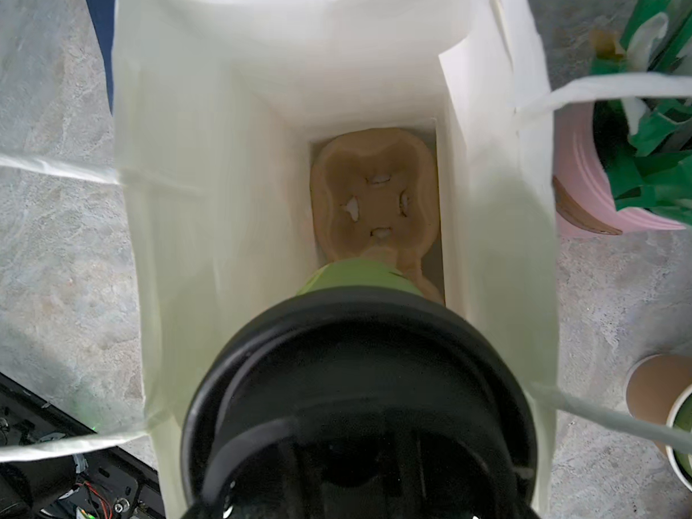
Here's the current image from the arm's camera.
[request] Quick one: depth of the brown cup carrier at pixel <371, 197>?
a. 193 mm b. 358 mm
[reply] b
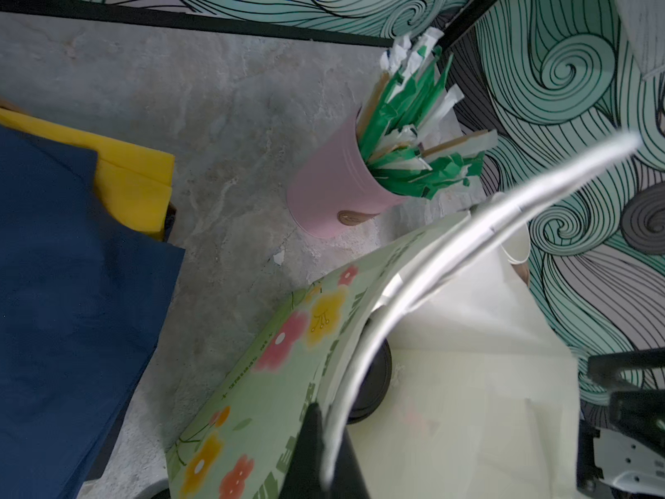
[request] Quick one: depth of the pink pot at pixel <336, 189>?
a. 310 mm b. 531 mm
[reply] a
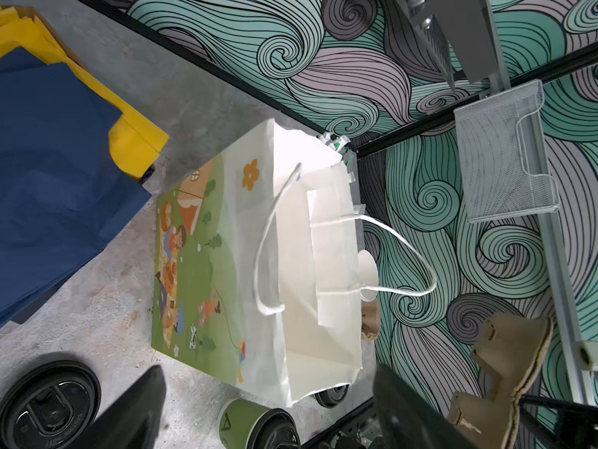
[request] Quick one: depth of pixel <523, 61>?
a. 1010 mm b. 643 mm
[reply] b
